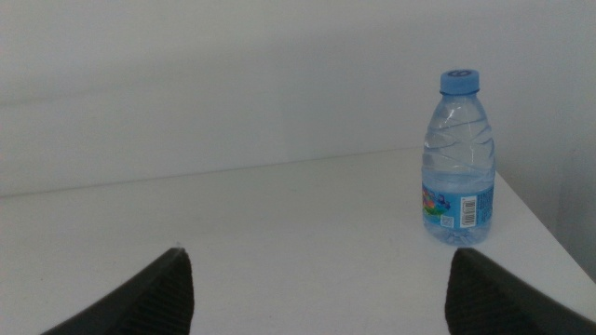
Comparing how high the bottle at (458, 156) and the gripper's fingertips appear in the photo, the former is higher.
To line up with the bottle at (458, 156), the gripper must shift right.
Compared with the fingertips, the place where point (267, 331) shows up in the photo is lower.
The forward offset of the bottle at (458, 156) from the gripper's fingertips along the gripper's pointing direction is 25.7 cm.
